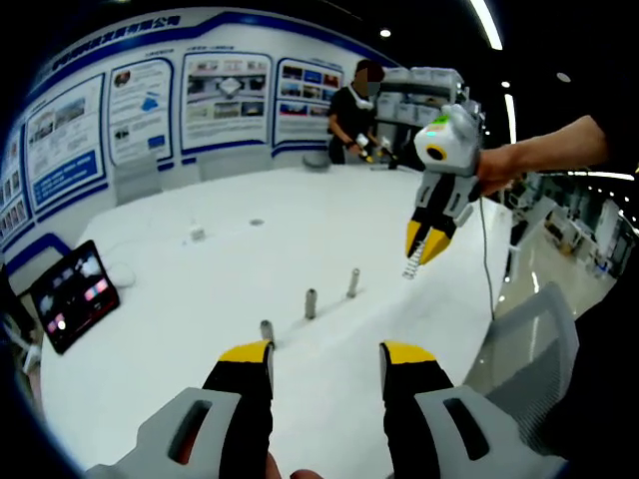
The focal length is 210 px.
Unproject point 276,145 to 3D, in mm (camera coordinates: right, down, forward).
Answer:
(-530, -1123, 2174)

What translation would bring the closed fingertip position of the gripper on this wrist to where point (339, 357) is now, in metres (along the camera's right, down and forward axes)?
(0.020, 0.096, 0.144)

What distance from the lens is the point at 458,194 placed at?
8.62 inches

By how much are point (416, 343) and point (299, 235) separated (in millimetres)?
371

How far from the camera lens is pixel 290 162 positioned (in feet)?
7.916

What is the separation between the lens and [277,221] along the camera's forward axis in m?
0.589

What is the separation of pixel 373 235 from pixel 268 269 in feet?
0.992

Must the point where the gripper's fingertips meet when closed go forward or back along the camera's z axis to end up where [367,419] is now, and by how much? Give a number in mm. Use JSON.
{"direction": "forward", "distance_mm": 67}

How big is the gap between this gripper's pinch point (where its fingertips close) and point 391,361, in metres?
0.044

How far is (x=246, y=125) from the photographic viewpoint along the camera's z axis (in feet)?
6.014

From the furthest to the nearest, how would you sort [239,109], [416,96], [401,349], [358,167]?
[416,96]
[239,109]
[358,167]
[401,349]

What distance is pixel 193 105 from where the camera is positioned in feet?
4.509

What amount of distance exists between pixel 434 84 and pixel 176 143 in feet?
8.876

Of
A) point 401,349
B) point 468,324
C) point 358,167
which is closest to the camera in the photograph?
point 401,349

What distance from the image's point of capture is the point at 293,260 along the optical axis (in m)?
0.439

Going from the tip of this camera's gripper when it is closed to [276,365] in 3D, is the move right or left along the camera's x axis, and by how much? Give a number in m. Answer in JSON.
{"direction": "left", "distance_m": 0.065}

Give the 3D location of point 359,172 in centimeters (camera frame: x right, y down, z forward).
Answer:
(23.4, -45.9, 127.8)

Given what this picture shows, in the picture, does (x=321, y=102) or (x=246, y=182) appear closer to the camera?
(x=246, y=182)

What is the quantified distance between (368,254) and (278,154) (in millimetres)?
2162

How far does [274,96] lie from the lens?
1.827 m

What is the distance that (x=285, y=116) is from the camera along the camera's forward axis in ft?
6.708

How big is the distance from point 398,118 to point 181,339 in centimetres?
291.9

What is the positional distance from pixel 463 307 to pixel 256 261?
43.7cm

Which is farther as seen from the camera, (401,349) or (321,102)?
(321,102)

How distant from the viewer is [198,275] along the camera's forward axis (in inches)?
14.36

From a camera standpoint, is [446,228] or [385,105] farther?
[385,105]

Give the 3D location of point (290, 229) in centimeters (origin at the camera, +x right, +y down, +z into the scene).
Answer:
(-8.7, -4.1, 55.6)
